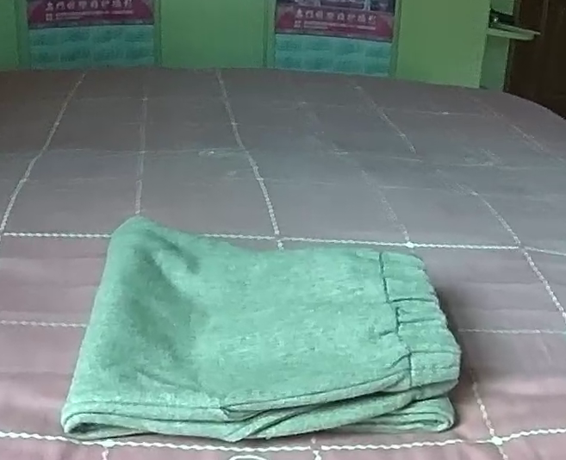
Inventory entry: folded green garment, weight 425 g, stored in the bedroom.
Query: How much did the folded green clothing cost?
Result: I can't tell the price of the clothing from the photo.
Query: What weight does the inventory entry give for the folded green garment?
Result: The inventory entry gives a weight of 425 g.
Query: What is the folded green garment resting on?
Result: On a pinkish bed cover.
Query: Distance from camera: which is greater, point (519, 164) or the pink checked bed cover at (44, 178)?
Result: point (519, 164)
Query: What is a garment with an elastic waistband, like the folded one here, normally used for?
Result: It is normally worn as clothing on the lower body.
